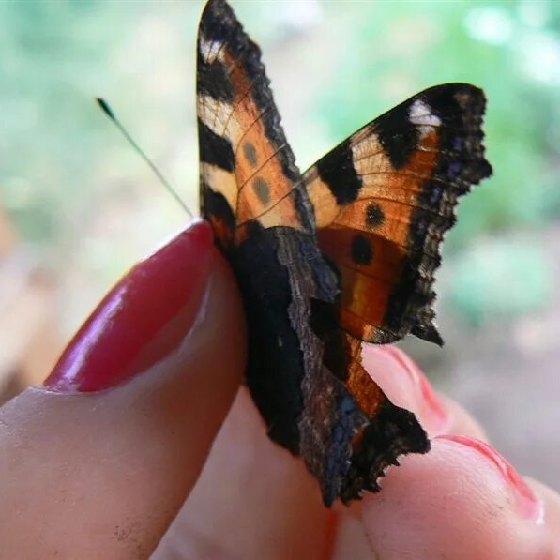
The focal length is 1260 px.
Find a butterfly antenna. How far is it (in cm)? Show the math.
Pixel: (141, 153)
Edge pixels: (97, 98), (192, 217)
Apparent span = sqrt((192 - 97)^2 + (217 - 98)^2) = 152 px
Real span ≈ 1.0 cm
Distance from the camera = focal length * real span / apparent span = 1260 * 1.0 / 152 = 8.3 cm
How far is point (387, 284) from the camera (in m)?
0.076
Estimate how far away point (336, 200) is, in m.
0.077
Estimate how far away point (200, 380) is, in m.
0.086
